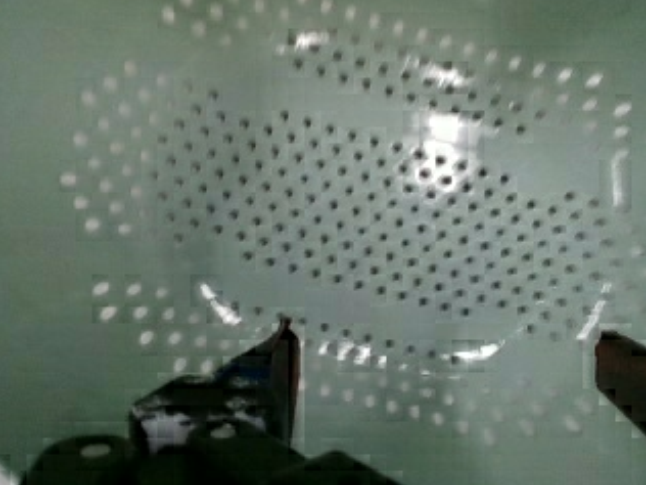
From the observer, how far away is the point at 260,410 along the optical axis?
0.112 metres

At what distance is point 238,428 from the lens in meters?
0.104

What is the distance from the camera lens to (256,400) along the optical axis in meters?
0.115

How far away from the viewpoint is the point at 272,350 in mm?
139

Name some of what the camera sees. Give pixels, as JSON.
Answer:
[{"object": "strainer", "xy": [371, 201]}]

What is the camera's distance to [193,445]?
0.339 feet

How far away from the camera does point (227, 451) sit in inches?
3.83
